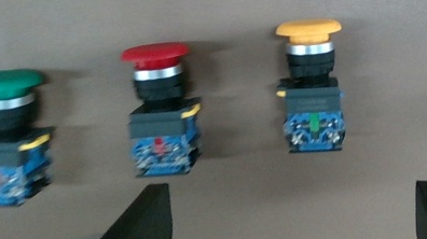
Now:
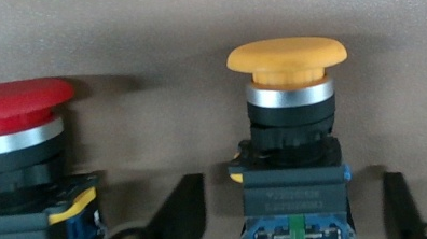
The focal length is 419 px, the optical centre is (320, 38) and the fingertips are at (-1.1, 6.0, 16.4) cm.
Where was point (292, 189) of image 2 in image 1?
[311, 99]
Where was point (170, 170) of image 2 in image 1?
[240, 96]
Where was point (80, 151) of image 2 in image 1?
[188, 85]
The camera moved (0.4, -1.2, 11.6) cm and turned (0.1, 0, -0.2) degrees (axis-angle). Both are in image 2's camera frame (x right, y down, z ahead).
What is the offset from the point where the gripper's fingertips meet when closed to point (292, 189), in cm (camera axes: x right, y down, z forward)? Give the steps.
Same point in image 1: (311, 99)
Lens distortion: small
Corrected for the turn = (311, 99) rotated by (-0.1, 0, 0.2) degrees = (311, 100)
Parallax in y = 100 − 189 = -89 px
Pixels from centre = 100 − 38 = 62 px
Depth = (focal length × move down − pixels from centre × move ahead) / parallax = (419 × (-1.2) − 62 × 11.6) / (-89) = (-502.8 − 719.2) / (-89) = -1222 / (-89) = 13.7 cm
Right of the camera = (x − centre x) × depth / focal length = (292 − 320) × 13.7 / 419 = -0.9 cm
Down from the camera = (y − centre y) × depth / focal length = (189 − 38) × 13.7 / 419 = 4.9 cm
Offset = (right, down, depth) − fingertips = (-0.9, 4.9, 13.7) − (-1.1, 6.0, 16.4) = (0.2, -1.1, -2.7) cm
Between the fingers? maybe
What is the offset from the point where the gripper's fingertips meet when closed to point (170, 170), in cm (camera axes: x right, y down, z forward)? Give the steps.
Same point in image 1: (240, 96)
Lens distortion: small
Corrected for the turn = (240, 96) rotated by (-0.1, 0, 0.2) degrees = (240, 96)
Parallax in y = 96 − 170 = -74 px
Pixels from centre = 96 − 38 = 58 px
Depth = (focal length × move down − pixels from centre × move ahead) / parallax = (419 × (-1.2) − 58 × 11.6) / (-74) = (-502.8 − 672.8) / (-74) = -1175.6 / (-74) = 15.9 cm
Right of the camera = (x − centre x) × depth / focal length = (170 − 320) × 15.9 / 419 = -5.7 cm
Down from the camera = (y − centre y) × depth / focal length = (170 − 38) × 15.9 / 419 = 5.0 cm
Offset = (right, down, depth) − fingertips = (-5.7, 5.0, 15.9) − (-1.1, 6.0, 16.4) = (-4.6, -1.0, -0.5) cm
Between the fingers? maybe
